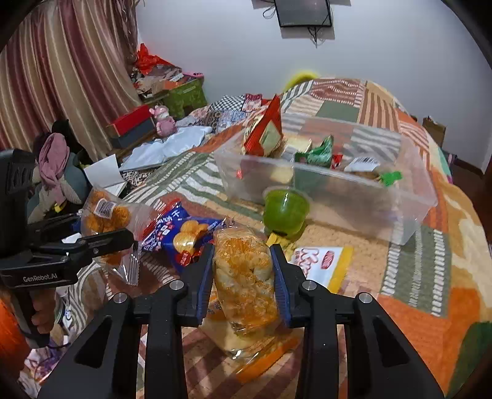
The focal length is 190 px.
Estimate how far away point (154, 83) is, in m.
1.35
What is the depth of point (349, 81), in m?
0.49
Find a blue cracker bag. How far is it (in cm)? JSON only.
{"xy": [178, 233], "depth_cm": 18.5}
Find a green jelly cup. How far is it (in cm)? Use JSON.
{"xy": [284, 212], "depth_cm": 18.4}
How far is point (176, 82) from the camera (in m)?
1.36
